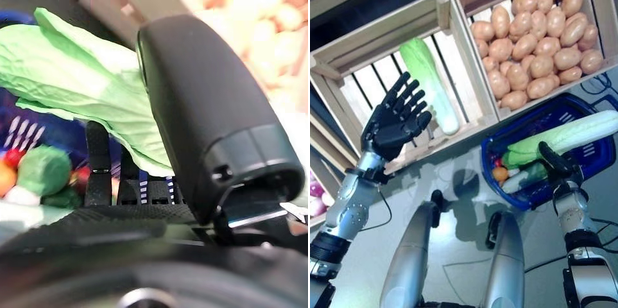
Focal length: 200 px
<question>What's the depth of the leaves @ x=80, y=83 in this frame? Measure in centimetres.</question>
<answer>12.7cm</answer>
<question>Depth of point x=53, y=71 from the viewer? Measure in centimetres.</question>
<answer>12.5cm</answer>
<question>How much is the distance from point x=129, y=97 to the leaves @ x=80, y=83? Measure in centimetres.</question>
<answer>3.4cm</answer>
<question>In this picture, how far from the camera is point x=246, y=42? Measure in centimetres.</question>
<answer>30.4cm</answer>
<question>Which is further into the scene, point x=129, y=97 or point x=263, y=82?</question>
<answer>Point x=263, y=82</answer>
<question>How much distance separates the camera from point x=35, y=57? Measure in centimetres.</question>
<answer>12.5cm</answer>
